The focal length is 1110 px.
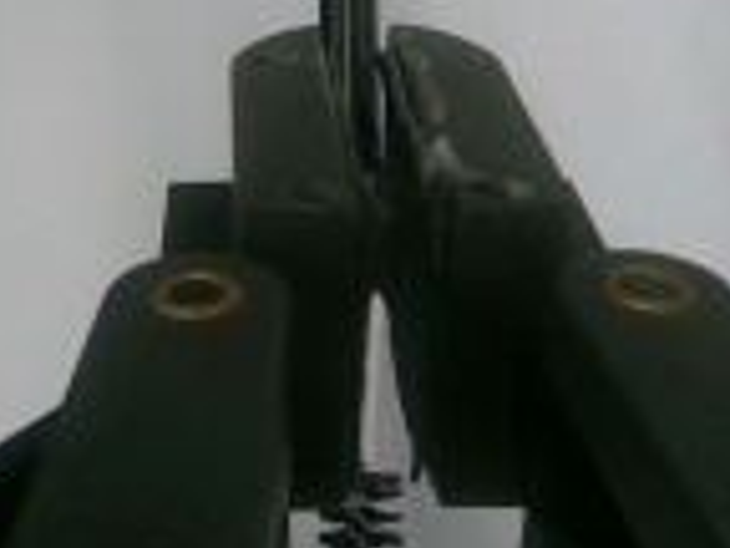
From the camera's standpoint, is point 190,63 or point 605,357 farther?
point 190,63

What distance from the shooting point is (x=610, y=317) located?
0.07 meters

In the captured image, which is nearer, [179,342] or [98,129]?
[179,342]

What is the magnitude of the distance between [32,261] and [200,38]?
54 millimetres

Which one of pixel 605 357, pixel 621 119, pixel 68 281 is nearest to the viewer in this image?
pixel 605 357

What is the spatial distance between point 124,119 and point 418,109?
0.13 metres

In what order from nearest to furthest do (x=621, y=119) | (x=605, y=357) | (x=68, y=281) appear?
(x=605, y=357) < (x=621, y=119) < (x=68, y=281)

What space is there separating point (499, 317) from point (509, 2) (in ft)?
0.40

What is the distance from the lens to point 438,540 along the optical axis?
17.5cm

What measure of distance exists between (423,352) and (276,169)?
0.02 meters

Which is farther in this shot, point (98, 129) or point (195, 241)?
point (98, 129)

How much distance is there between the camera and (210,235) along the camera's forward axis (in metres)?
0.09

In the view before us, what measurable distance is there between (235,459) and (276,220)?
0.02 meters

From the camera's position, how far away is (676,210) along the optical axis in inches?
6.87

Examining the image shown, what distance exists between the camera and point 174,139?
8.08 inches

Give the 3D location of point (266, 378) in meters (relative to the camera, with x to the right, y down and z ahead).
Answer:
(-0.006, 0.006, 0.068)

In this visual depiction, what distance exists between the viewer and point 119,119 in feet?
0.69

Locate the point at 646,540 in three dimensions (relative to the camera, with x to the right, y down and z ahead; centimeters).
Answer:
(1.6, 1.5, 6.5)

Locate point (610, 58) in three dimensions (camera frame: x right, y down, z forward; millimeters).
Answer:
(40, -36, 183)

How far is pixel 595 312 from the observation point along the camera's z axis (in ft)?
0.24

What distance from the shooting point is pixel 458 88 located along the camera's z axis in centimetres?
9.7

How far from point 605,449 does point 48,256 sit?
0.16m

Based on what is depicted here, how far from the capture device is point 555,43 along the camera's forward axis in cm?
18.6
